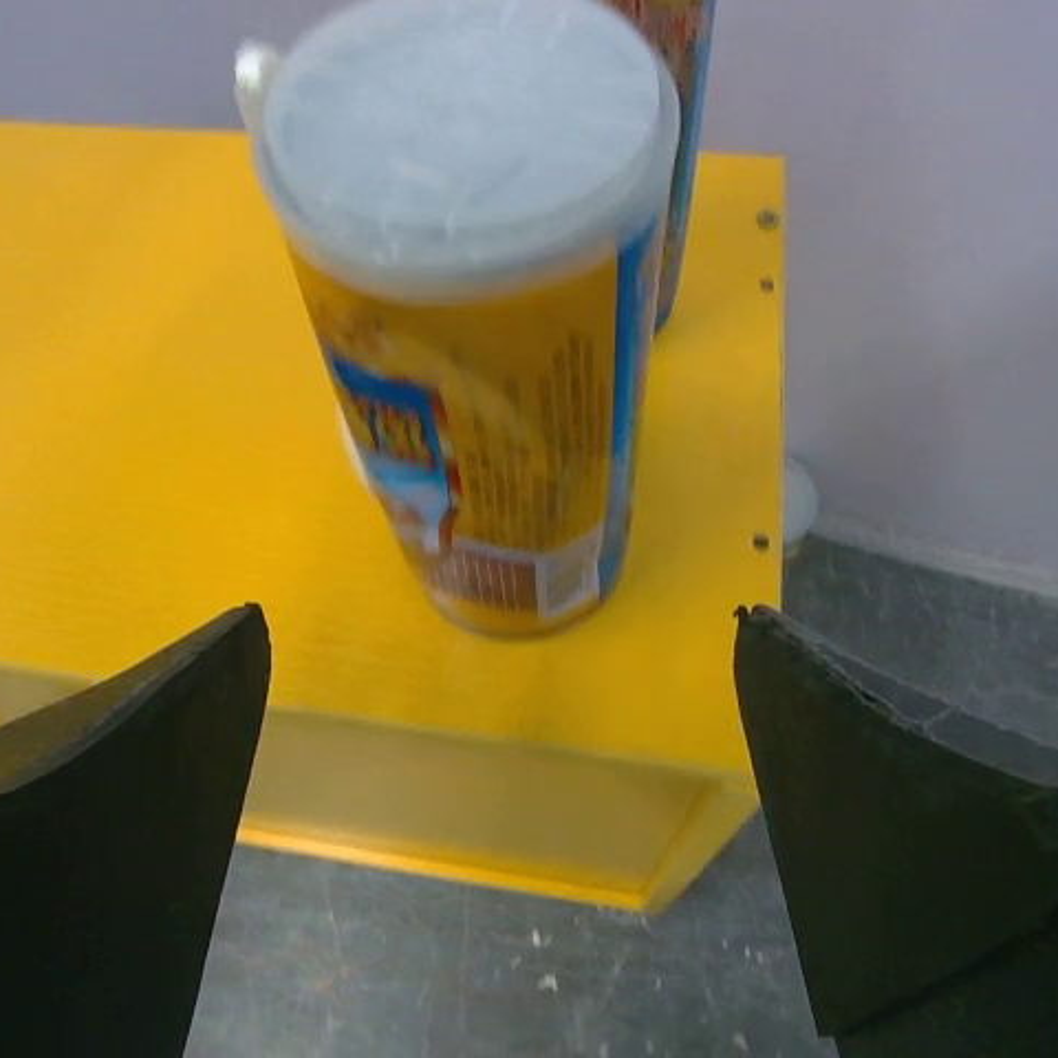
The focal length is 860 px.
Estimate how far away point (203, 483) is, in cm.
27.4
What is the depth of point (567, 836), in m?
0.38
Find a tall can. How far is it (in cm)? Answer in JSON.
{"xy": [468, 155], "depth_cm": 12.4}
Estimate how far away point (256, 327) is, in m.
0.31
